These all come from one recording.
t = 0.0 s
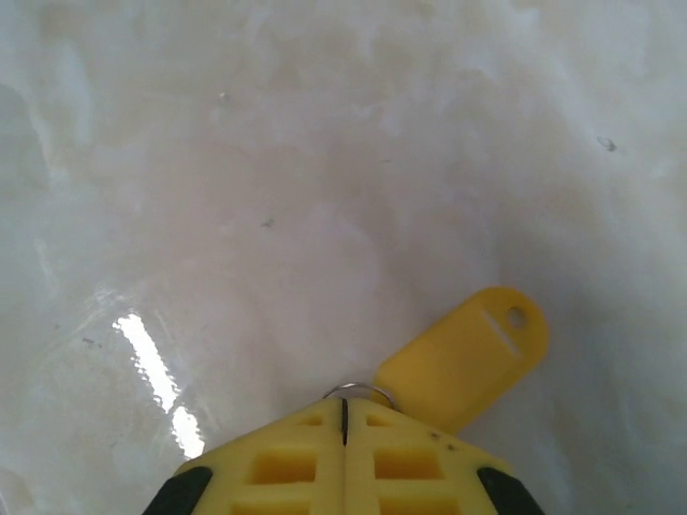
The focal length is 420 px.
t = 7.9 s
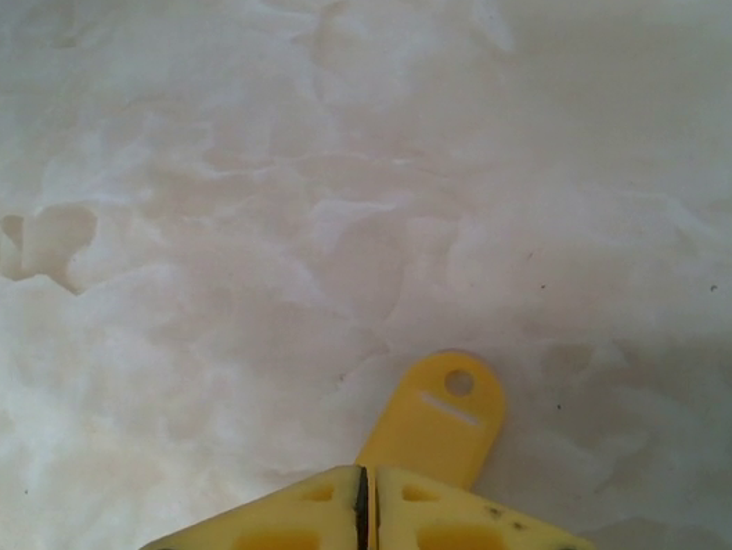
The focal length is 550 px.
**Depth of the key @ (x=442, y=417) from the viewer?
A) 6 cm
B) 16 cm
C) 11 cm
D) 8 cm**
C

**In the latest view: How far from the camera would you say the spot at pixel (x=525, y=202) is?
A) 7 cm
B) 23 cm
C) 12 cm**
C

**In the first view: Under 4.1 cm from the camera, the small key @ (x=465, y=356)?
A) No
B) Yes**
A

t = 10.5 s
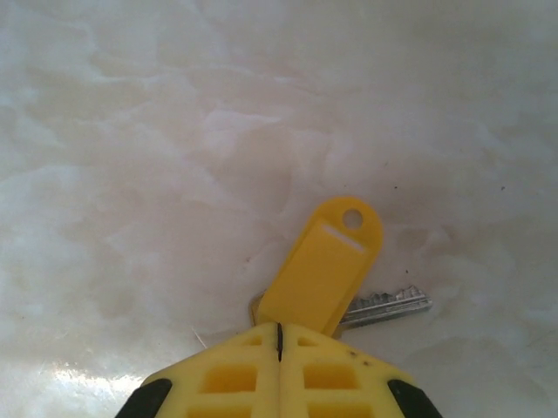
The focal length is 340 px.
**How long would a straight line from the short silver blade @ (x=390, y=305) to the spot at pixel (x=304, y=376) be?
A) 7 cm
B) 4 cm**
B

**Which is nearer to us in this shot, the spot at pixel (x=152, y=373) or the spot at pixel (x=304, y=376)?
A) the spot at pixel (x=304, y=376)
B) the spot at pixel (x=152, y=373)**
A

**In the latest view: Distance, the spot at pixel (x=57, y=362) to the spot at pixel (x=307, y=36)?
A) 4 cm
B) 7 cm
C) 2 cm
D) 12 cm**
D

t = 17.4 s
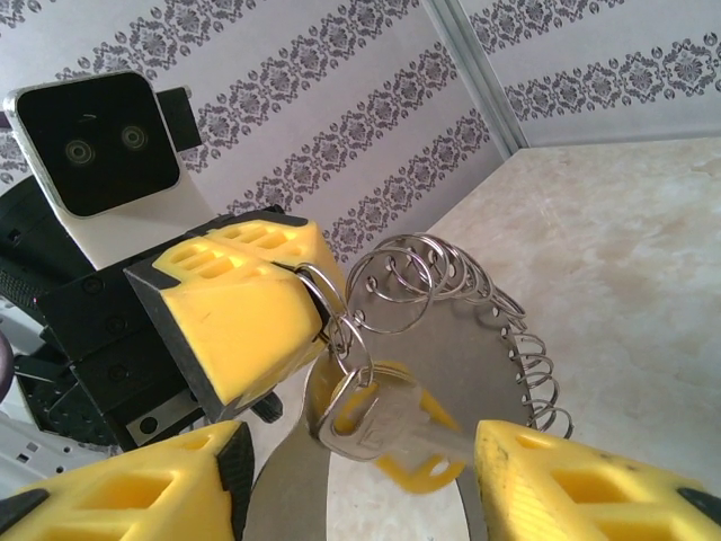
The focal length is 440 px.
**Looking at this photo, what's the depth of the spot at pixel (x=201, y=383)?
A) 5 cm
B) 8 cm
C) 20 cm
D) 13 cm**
D

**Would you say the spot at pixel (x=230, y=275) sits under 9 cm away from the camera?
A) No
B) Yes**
A

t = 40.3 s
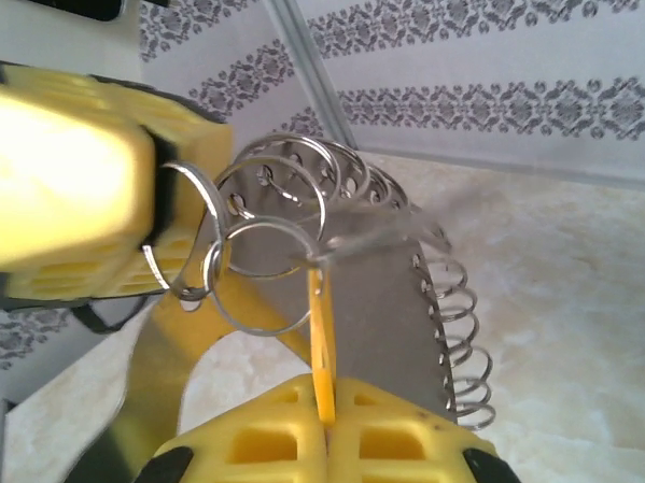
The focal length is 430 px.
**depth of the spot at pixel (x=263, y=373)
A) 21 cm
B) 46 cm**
B

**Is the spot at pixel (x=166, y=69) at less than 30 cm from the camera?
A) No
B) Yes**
A

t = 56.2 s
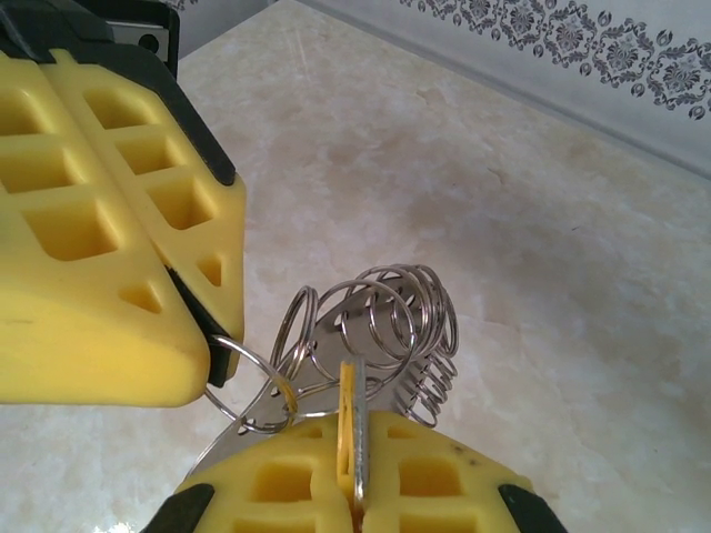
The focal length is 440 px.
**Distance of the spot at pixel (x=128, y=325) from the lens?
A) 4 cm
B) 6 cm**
B

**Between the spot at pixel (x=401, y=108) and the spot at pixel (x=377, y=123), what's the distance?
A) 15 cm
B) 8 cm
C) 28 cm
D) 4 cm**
D

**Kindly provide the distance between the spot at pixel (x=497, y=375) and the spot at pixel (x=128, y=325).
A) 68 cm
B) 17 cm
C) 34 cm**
C

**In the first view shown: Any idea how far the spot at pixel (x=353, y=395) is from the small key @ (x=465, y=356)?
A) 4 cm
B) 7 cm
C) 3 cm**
C

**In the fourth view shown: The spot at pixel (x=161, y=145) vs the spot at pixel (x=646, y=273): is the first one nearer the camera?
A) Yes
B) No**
A

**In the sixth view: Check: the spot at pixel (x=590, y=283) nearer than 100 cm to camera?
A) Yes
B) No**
A

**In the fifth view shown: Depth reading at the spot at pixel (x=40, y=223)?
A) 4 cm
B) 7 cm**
B

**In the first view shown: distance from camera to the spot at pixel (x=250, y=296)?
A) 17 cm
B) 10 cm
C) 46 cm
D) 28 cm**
B

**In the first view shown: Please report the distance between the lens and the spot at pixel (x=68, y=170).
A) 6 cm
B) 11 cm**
B

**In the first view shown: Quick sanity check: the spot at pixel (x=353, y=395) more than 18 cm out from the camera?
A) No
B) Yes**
A

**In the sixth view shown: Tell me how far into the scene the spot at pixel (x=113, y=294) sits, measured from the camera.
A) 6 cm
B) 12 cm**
A

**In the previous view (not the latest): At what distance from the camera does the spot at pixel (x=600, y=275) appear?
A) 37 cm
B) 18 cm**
A

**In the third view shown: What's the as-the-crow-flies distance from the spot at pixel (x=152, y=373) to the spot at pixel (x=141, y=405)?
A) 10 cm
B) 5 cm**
B

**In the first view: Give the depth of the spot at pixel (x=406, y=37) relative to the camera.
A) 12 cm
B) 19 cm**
A

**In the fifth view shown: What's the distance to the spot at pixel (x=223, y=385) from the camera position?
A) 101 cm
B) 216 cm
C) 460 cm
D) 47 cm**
D

